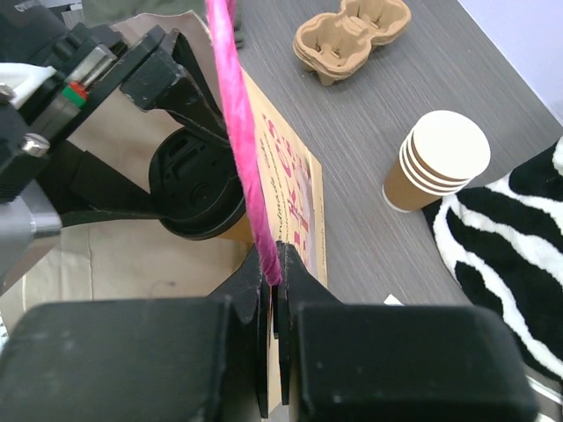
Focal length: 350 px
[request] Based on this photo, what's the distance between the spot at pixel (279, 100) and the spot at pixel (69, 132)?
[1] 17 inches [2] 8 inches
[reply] 1
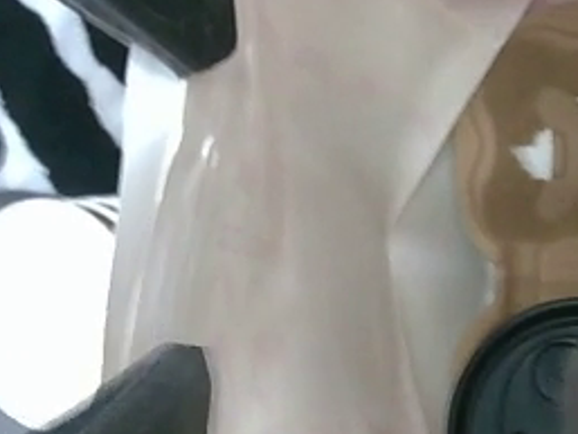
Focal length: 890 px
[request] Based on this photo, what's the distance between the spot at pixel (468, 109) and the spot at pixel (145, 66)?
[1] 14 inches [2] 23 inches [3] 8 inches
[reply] 3
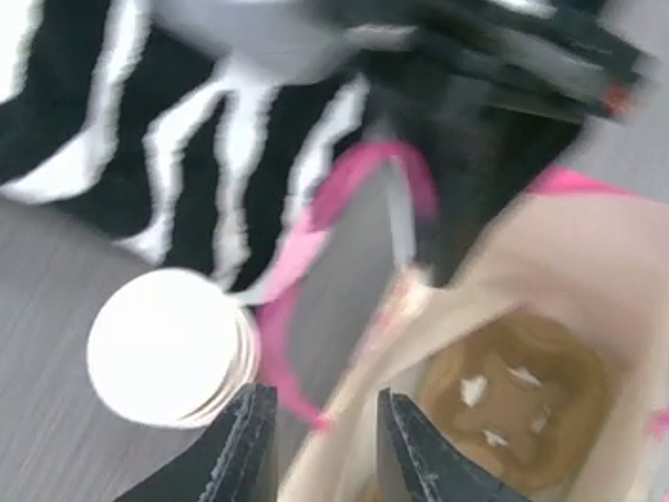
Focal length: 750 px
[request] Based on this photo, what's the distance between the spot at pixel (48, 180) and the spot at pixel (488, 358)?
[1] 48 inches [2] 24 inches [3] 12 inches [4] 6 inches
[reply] 3
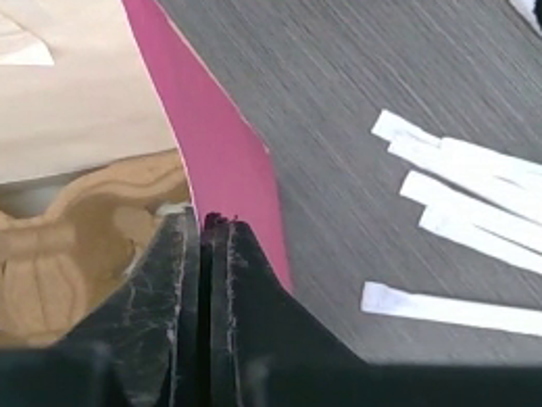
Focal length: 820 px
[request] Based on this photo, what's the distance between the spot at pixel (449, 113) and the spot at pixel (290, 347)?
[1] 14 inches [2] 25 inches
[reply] 1
